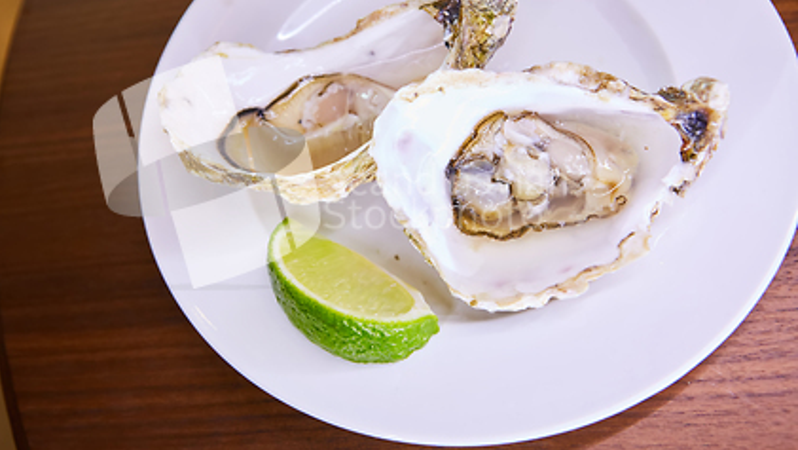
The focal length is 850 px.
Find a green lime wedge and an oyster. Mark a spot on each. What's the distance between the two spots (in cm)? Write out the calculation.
Green lime wedge: pixel (345, 299), depth: about 23.1 cm
Oyster: pixel (325, 92), depth: about 25.7 cm
Gap in the image plane: about 5.9 cm
Depth gap = 25.7 - 23.1 = 2.6 cm
Straight-line distance = sqrt(gap in the image plane^2 + depth gap^2) = sqrt(5.9^2 + 2.6^2) = 6.4 cm
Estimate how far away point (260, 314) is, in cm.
24.4
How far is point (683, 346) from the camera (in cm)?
22.1
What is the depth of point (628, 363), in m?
0.224
